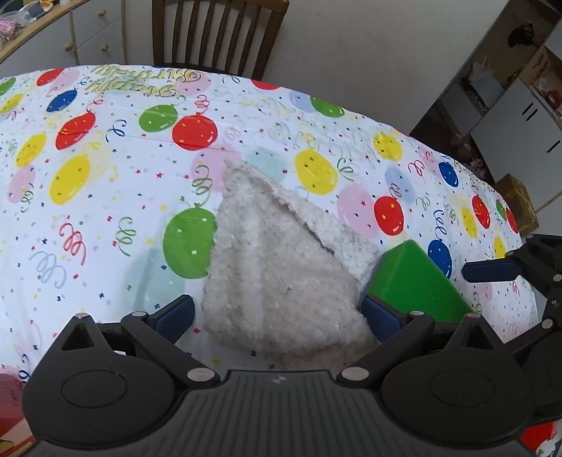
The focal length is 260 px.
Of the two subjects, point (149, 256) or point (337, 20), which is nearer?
point (149, 256)

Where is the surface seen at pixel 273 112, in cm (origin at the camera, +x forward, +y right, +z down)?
(24.4, -0.5, -12.1)

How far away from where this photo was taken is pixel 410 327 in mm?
79

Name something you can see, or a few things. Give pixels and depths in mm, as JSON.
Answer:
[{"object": "balloon-print tablecloth", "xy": [105, 218], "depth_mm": 156}, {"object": "grey fluffy cloth", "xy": [278, 260], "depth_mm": 152}]

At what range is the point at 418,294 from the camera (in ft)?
0.500

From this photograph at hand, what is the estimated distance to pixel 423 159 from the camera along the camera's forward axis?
0.909ft

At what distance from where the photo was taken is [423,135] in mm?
1743

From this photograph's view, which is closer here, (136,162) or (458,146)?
(136,162)

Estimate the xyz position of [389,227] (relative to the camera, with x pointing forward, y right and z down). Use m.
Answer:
(0.217, 0.098, -0.006)

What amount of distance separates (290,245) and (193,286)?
0.215 ft

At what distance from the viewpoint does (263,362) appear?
0.460 ft

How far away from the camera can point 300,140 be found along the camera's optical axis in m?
0.234

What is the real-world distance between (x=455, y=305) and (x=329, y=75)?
0.930 metres

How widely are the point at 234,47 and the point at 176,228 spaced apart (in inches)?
31.42

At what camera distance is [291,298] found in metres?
0.137

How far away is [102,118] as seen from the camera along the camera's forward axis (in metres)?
0.188

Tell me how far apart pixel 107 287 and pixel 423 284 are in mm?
207

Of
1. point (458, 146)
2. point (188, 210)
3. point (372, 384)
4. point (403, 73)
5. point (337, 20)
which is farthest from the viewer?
point (458, 146)
